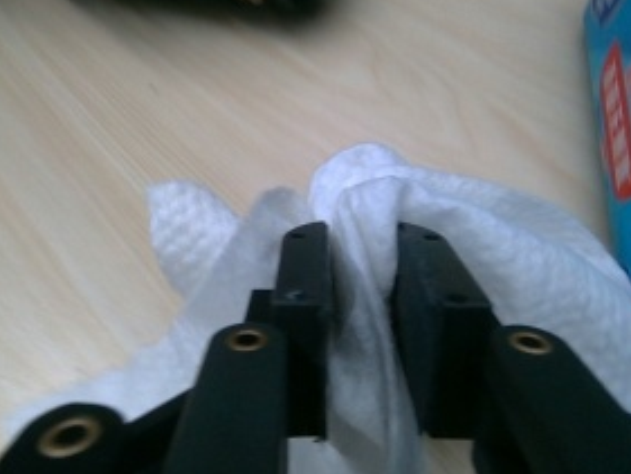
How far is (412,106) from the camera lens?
185 millimetres

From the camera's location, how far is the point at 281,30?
0.216 metres

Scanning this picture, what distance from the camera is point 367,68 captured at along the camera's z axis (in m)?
0.198

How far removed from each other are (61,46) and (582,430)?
244mm

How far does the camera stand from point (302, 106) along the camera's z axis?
188 mm

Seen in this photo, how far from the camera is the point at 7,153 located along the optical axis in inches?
7.13

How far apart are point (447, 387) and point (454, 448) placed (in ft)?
0.176

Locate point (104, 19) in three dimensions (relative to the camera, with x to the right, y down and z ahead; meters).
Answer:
(-0.100, -0.104, 0.228)

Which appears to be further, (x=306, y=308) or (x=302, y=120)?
(x=302, y=120)

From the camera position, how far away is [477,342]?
68mm

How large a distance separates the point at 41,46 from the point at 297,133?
0.133m

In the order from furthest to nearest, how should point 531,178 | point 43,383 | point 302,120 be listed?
point 302,120
point 531,178
point 43,383

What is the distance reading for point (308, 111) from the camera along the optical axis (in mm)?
186

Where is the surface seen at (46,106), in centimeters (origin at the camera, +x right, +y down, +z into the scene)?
(-10.9, -5.3, 19.5)

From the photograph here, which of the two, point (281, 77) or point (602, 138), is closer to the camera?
point (602, 138)

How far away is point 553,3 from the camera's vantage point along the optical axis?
8.53 inches

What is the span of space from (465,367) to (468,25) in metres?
0.185

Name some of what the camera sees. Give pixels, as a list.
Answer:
- crumpled white wipe (522, 261)
